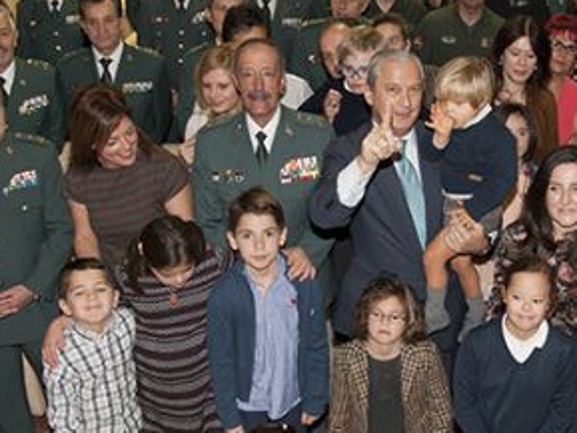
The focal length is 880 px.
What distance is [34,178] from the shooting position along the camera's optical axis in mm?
3530

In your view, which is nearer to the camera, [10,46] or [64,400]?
[64,400]

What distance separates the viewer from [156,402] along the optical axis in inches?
125

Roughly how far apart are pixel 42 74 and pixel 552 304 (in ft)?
9.85

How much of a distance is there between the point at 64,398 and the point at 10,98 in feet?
6.64

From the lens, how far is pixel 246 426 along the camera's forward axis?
319cm

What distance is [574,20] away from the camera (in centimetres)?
406

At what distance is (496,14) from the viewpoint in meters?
5.42

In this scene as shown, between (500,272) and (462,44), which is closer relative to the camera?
(500,272)

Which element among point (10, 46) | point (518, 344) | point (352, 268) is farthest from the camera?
point (10, 46)

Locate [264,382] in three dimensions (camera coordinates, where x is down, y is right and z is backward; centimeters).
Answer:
(58, -8, -311)

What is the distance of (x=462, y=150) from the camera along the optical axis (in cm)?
307

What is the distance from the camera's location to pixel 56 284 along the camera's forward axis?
3652 mm

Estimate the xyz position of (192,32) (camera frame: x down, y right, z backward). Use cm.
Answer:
(-121, -62, -598)

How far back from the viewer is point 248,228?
2852 millimetres

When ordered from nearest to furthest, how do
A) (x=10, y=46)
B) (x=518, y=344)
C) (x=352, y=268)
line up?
(x=518, y=344) < (x=352, y=268) < (x=10, y=46)

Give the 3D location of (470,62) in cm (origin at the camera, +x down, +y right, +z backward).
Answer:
(-54, 64, -308)

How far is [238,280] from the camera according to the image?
9.68ft

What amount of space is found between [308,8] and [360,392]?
349 centimetres

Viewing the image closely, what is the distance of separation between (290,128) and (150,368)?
1054 mm

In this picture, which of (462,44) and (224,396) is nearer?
(224,396)

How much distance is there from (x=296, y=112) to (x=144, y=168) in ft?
2.06

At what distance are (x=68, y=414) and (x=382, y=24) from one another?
2231 mm
